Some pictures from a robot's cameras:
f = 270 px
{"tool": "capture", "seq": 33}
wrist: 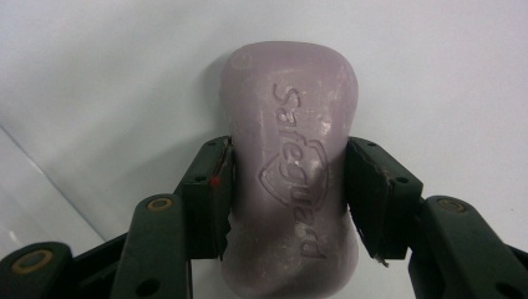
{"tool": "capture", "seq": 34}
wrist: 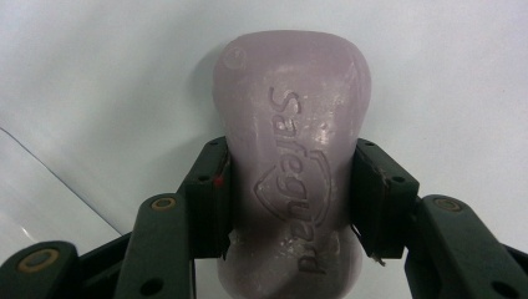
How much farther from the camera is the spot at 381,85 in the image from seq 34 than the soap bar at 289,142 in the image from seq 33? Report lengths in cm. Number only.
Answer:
2.8
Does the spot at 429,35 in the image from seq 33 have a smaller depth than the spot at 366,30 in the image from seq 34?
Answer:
No.
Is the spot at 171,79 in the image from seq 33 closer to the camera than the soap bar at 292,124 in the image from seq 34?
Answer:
No.
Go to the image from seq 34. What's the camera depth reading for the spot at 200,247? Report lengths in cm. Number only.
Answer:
7.6
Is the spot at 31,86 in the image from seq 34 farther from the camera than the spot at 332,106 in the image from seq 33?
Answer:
Yes.
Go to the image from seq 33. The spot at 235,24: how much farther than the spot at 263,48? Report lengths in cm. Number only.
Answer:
2.8
